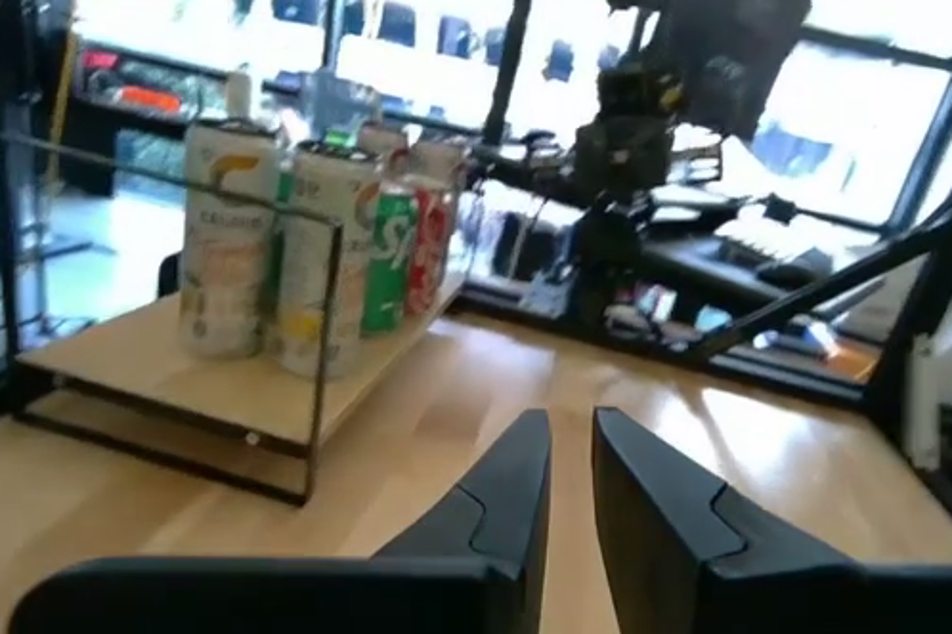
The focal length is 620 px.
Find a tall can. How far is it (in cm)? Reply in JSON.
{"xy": [335, 188], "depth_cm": 38.2}
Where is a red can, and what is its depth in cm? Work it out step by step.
Pixel: (432, 193)
Opposite edges: (430, 180), (430, 308)
Size in the image = 308 - 180 = 128 px
Actual size ≈ 12.2 cm
Depth = focal length · actual size / size in the image = 620 · 12.2 / 128 = 59.1 cm
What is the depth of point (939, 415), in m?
0.724
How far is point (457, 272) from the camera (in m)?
0.772
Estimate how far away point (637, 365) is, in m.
0.718
